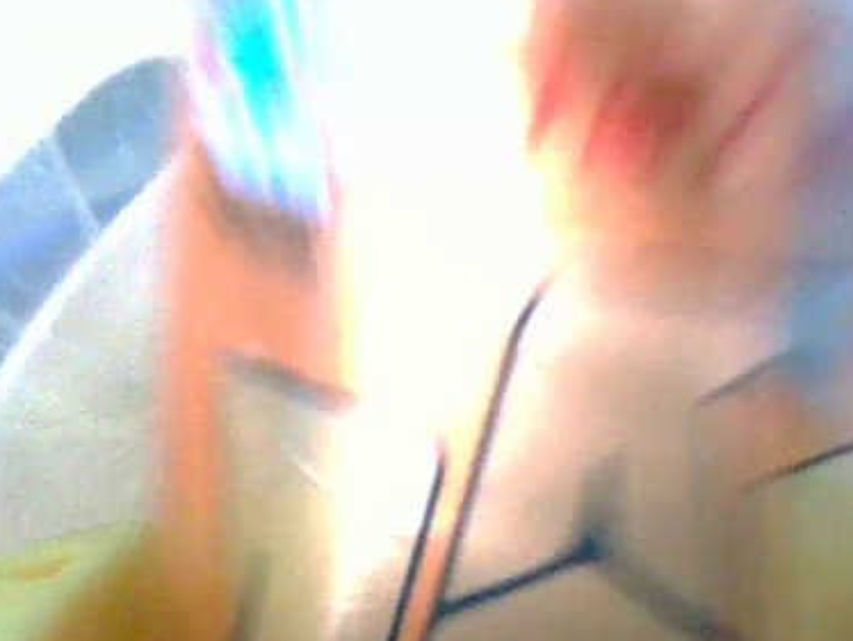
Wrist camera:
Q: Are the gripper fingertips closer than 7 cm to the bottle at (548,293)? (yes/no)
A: Yes
